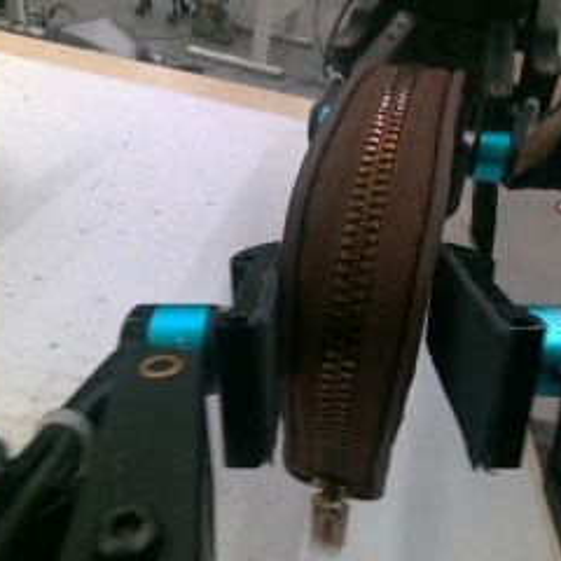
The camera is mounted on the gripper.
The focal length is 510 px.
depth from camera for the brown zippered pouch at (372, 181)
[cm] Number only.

9

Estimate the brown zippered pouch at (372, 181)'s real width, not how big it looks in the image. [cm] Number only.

3

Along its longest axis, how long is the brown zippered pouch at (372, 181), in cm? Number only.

9

